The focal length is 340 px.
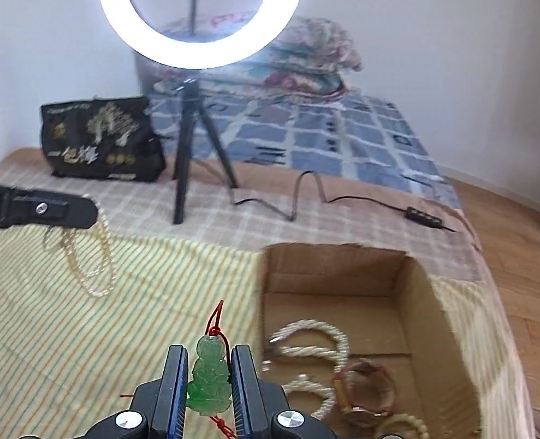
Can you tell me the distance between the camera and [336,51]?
0.982m

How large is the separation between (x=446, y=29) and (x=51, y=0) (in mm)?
1560

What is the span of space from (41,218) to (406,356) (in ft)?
1.065

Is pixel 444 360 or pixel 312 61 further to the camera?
pixel 312 61

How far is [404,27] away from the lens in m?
1.299

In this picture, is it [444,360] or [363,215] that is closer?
[444,360]

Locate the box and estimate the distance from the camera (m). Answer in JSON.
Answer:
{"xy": [331, 271], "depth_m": 0.343}

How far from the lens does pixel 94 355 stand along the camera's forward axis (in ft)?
0.851

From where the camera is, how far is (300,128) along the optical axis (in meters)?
0.912

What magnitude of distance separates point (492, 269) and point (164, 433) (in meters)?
1.270

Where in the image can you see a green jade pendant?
[209,380]

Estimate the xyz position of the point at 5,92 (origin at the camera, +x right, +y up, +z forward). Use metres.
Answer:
(-0.567, 0.320, 0.547)

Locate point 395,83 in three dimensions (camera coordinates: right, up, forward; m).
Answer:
(0.623, 0.662, 1.459)

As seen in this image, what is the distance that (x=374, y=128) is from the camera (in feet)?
3.406

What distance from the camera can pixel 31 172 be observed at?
553mm

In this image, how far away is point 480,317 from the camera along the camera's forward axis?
349 millimetres

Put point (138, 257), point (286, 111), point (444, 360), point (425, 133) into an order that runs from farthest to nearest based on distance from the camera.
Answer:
point (425, 133), point (286, 111), point (138, 257), point (444, 360)

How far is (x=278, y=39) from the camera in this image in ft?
3.247

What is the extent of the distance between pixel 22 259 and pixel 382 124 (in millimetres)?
1104
